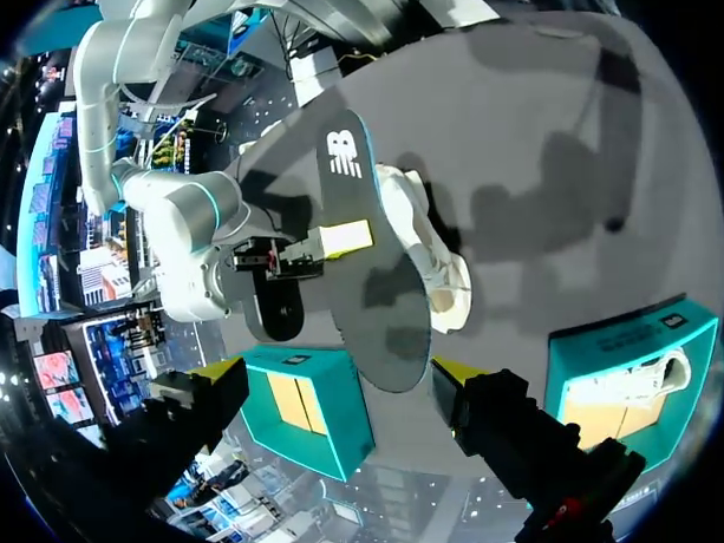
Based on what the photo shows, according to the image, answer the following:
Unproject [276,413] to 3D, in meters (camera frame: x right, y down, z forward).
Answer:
(-0.278, 0.477, 0.703)

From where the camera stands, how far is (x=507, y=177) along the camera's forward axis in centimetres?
33.4

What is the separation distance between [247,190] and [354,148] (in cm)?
57.8

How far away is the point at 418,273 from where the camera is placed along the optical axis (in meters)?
0.186

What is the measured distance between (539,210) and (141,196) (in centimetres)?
72.2

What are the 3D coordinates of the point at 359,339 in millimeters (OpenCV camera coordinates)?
(-2, 59, 211)

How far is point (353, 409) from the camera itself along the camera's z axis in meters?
0.498

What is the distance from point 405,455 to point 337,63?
125.4 centimetres

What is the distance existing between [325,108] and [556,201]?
0.512m

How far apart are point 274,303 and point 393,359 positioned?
13.0 centimetres

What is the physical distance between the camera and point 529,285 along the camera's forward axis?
13.36 inches

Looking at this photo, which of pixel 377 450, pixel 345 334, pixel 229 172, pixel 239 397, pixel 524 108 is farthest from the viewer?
pixel 229 172

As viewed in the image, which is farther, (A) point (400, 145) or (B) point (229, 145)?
(B) point (229, 145)

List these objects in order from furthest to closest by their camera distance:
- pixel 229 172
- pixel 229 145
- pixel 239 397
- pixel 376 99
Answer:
pixel 229 145 → pixel 229 172 → pixel 376 99 → pixel 239 397

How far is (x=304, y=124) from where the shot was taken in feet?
1.715

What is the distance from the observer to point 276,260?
222 millimetres

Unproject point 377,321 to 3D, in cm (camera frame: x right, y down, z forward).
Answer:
(1.3, 4.1, 20.3)

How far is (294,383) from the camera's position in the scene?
64.5 cm

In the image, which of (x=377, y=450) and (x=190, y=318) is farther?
(x=377, y=450)

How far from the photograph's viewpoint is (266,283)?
0.238m

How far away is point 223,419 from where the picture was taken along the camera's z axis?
0.073 metres

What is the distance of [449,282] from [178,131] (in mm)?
2836

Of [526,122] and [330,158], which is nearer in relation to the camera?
[330,158]
